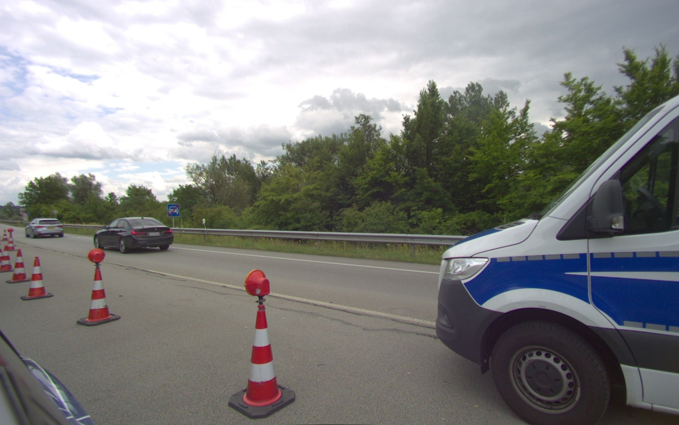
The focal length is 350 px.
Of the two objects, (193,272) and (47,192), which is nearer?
(193,272)

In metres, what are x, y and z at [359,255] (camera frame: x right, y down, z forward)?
(0.87, 1.46, 11.95)

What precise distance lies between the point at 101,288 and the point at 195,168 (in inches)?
1841

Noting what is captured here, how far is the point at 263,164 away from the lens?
79.6m

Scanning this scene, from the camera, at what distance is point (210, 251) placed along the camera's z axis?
15.1 metres

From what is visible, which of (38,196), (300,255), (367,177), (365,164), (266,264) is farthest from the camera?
(38,196)

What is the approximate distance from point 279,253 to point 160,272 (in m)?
4.79

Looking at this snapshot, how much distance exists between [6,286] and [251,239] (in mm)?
11425

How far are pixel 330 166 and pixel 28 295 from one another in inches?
644

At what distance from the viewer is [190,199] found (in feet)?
168

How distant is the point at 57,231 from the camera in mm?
25464

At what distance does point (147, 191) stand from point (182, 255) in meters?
58.4

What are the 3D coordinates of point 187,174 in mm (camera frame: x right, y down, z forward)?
(-21501, -5190, 51671)

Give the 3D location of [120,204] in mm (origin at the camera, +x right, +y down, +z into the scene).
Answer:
(-37597, -1141, 62180)

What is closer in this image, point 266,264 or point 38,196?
point 266,264

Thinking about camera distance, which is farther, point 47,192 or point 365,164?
point 47,192

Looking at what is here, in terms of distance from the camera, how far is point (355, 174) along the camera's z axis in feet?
68.0

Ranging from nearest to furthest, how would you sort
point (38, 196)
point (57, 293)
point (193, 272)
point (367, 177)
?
1. point (57, 293)
2. point (193, 272)
3. point (367, 177)
4. point (38, 196)

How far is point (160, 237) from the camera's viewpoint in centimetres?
1371

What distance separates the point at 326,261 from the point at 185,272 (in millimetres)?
4178

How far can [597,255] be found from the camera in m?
2.29

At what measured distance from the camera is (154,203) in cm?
5309

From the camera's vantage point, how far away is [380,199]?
1929cm
